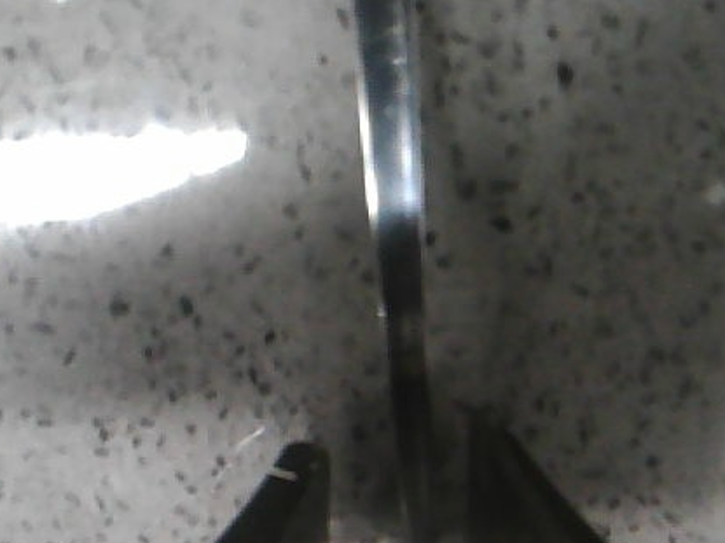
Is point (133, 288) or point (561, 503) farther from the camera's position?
point (133, 288)

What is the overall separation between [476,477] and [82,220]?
0.200 ft

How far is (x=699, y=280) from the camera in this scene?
12.0cm

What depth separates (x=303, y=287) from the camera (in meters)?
0.119

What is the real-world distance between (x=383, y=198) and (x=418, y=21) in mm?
23

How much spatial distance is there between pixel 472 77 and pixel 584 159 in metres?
0.019

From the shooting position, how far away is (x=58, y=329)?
12.0 cm

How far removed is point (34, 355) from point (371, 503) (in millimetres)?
54

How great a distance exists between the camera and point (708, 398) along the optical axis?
12.6 cm

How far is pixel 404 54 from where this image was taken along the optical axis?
10.7 cm

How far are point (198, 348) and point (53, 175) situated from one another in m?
0.030

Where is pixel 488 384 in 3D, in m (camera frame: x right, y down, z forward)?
(0.018, 0.017, 0.125)

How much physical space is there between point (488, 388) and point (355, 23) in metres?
0.055

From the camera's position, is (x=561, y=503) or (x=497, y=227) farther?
(x=497, y=227)

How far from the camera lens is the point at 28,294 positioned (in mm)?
118

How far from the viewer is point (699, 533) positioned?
135mm

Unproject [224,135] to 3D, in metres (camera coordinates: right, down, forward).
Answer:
(-0.018, -0.017, 0.111)

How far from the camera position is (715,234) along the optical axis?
0.117 m

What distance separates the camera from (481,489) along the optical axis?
10.4cm

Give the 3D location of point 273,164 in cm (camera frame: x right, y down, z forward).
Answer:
(-1.2, -1.4, 11.3)
